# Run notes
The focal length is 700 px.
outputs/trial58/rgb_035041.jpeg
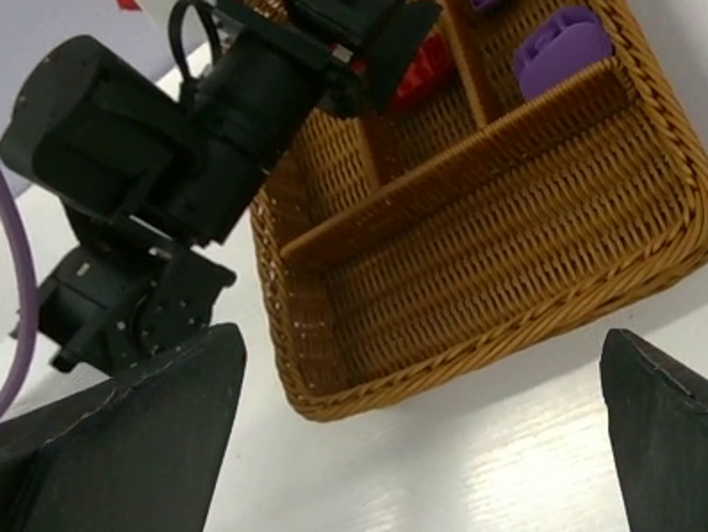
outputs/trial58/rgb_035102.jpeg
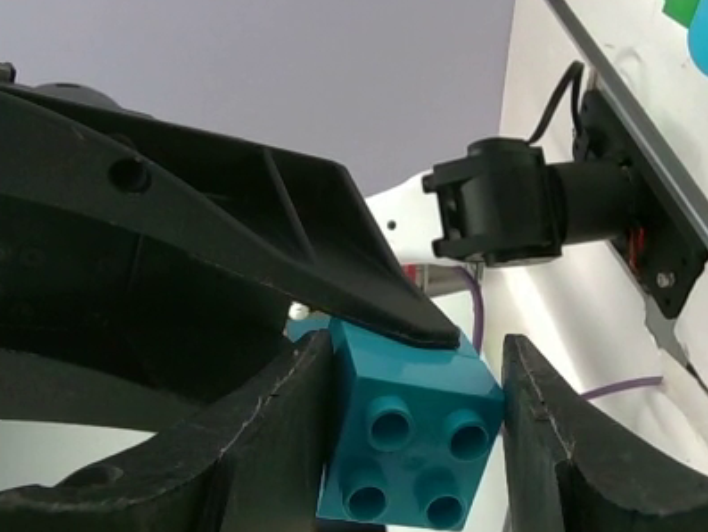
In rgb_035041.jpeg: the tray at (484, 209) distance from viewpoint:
18 inches
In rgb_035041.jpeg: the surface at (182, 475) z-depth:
5 inches
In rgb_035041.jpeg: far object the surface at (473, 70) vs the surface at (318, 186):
The surface at (318, 186)
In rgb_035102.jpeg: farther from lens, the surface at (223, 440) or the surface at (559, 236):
The surface at (559, 236)
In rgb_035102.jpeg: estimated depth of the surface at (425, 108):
31 inches
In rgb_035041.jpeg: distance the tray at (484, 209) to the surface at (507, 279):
2 inches
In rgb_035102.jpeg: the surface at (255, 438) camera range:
4 inches
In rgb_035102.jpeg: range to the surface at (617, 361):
24 inches
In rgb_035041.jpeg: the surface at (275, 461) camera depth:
21 inches
